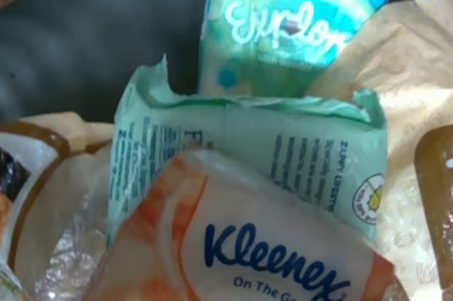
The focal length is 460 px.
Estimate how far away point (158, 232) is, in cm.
8.4
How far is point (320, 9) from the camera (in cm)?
13.2
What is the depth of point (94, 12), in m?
0.16
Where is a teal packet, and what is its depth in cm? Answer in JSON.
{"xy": [308, 139], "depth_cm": 10.8}
